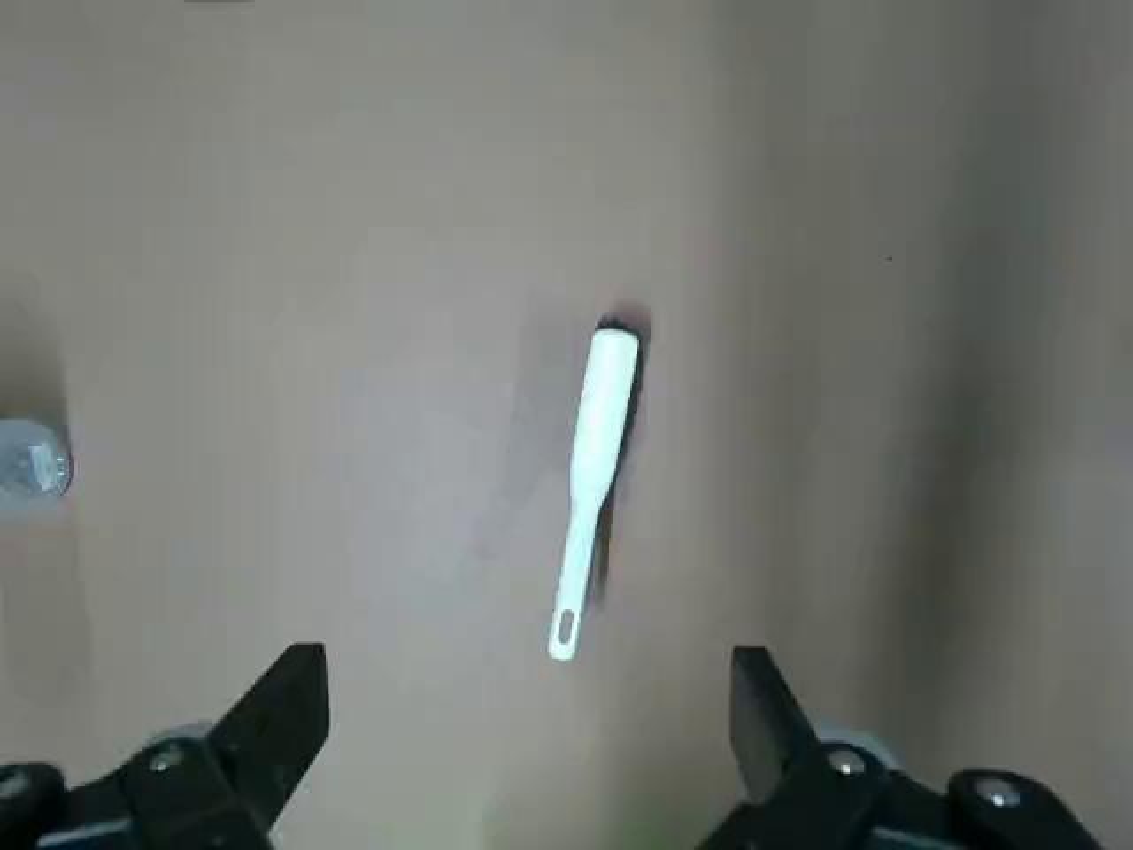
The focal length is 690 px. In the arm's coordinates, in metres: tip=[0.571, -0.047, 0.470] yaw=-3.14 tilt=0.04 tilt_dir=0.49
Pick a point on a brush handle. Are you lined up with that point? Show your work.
Brush handle: pixel (585, 521)
Spot straight below the gripper: (586, 421)
Error right in the image ≈ -0.002 m
Error up in the image ≈ -0.085 m
Image right, in the arm's axes = (cos(yaw), sin(yaw)) = (cos(-3.14), sin(-3.14)) = (-1.000, -0.002)
Image up, in the arm's axes = (-sin(yaw), cos(yaw)) = (0.002, -1.000)
Move = error right × image right + error up × image up = -0.002 × (-1.000, -0.002) + (-0.085) × (0.002, -1.000) = (0.002, 0.085) m
Target = tip + move = (0.571, -0.047) + (0.002, 0.085) = (0.573, 0.038) m
Length of the move = √(0.002² + 0.085²) = 0.085 m
Lined up (within 0.02 m)? 0.085 ≥ 0.02, so no
